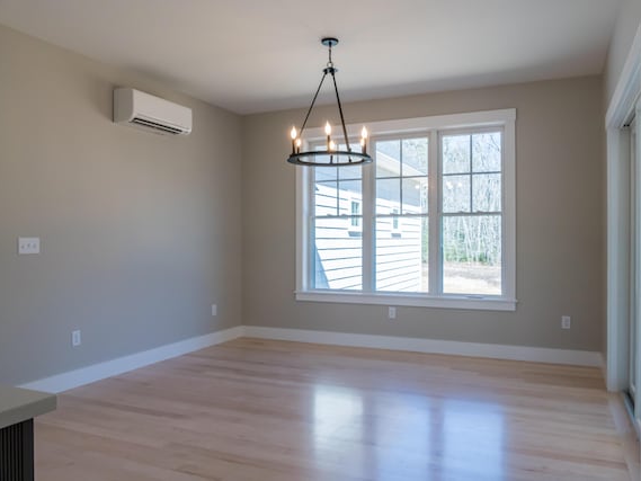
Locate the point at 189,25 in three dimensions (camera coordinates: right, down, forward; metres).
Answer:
(-0.93, -1.54, 3.64)

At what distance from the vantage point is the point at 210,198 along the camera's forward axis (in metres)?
5.72

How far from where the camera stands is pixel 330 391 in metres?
3.94

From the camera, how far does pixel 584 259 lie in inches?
183

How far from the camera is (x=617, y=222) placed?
3.77 meters

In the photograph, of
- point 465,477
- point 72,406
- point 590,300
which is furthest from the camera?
point 590,300

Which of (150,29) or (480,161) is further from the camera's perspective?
(480,161)

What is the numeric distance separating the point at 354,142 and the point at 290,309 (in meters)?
2.08

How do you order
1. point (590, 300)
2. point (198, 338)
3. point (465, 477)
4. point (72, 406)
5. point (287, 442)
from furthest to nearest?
point (198, 338), point (590, 300), point (72, 406), point (287, 442), point (465, 477)

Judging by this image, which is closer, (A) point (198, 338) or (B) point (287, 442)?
(B) point (287, 442)

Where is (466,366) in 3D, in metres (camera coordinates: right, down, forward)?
(1.36, 1.17, 4.66)

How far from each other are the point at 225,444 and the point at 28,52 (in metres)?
3.16

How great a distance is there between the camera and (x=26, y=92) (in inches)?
150

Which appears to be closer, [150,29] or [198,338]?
[150,29]

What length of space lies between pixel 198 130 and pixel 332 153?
8.71 feet

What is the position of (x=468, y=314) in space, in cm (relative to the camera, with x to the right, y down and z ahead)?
(150, 76, 510)

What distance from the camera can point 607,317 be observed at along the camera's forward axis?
389 cm

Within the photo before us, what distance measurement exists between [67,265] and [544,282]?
424cm

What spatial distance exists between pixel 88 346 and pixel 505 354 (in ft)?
12.6

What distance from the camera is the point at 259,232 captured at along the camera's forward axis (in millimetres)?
6170

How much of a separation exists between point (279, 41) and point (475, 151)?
237cm

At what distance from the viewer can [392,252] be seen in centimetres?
556

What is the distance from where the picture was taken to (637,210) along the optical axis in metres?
3.39
